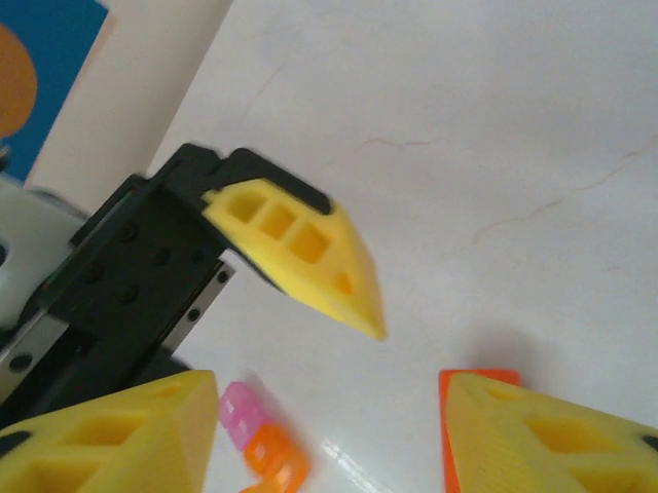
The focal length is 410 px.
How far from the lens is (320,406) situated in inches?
14.23

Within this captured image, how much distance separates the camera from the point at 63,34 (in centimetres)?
58.6

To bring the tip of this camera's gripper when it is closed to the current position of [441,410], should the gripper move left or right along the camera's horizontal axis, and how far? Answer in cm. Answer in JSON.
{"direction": "right", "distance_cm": 8.4}

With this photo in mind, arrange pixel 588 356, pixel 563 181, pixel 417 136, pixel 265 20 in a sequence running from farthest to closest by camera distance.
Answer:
1. pixel 265 20
2. pixel 417 136
3. pixel 563 181
4. pixel 588 356

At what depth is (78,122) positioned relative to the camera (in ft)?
2.090

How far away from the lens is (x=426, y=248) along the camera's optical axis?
34.8cm

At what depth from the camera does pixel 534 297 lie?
0.289 metres

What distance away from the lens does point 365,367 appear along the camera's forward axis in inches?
13.71

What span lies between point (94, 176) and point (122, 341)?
25.70 inches

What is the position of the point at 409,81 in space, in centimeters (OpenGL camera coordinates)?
(8.4, 16.7, -40.8)

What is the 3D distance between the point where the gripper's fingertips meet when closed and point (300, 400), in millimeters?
303

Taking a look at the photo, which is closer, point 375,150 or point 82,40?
point 375,150

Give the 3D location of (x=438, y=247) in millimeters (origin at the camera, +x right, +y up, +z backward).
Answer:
(94, 0, -342)

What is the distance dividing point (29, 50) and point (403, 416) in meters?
0.681

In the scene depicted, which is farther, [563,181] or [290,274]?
[563,181]

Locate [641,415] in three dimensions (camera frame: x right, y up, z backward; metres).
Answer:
(0.187, -0.101, -0.239)

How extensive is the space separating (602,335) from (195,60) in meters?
0.748

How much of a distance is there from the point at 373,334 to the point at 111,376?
91mm

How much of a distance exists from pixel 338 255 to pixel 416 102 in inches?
12.99

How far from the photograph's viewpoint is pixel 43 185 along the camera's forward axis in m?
0.633

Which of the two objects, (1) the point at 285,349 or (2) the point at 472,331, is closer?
(2) the point at 472,331

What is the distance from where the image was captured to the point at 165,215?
13.4cm

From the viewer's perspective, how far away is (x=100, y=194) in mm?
697

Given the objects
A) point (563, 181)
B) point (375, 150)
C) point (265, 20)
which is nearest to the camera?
point (563, 181)

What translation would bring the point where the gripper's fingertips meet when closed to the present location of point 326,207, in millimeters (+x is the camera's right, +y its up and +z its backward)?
(-2, 45, -24)

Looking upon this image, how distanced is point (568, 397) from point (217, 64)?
63.4 cm

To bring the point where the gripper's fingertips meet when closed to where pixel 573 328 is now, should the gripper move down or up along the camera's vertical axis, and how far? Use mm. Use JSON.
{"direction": "down", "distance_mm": 22}
